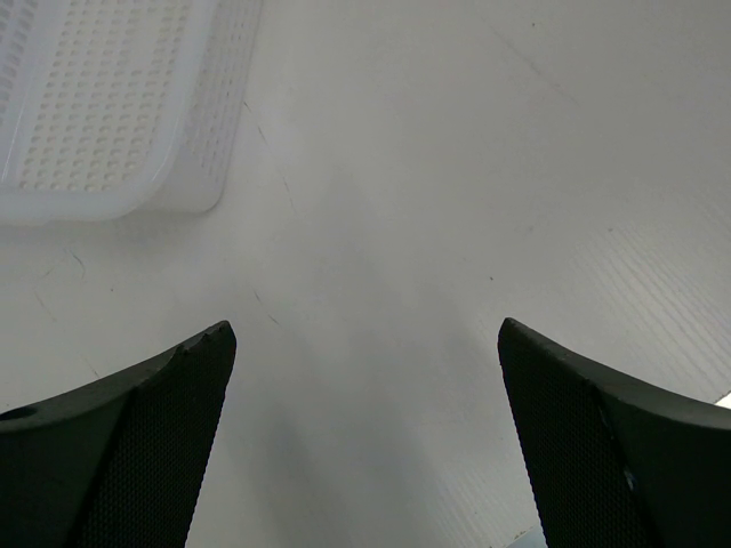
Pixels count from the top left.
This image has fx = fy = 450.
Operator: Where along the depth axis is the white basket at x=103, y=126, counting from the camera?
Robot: Its depth is about 0.339 meters.
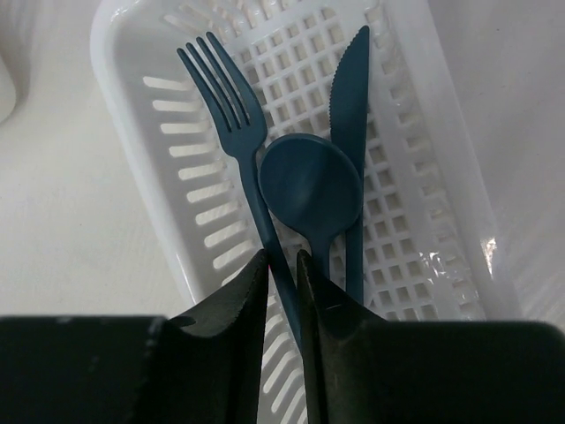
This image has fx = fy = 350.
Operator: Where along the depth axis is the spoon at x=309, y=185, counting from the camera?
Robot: Its depth is about 0.132 meters.
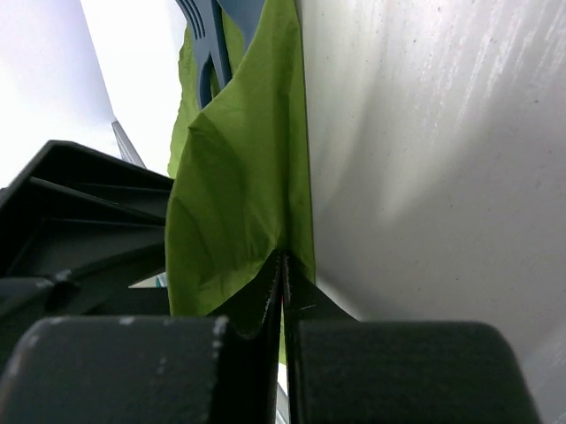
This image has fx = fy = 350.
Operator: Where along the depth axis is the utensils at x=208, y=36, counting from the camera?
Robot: Its depth is about 0.138 meters.
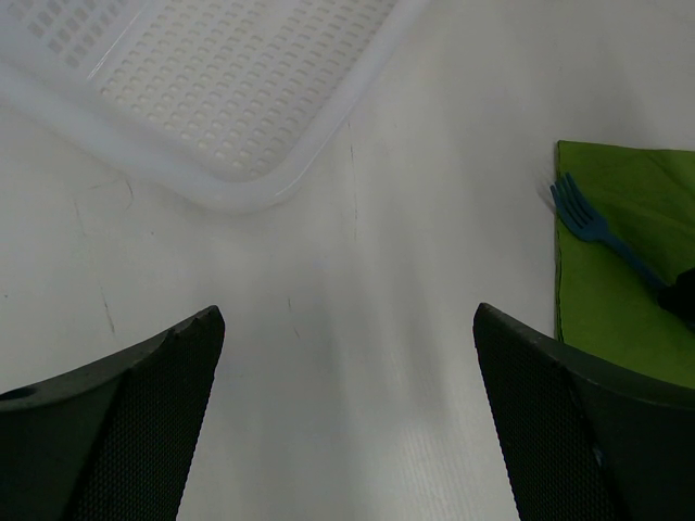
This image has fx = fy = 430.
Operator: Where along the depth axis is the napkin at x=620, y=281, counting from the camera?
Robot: Its depth is about 0.266 meters.
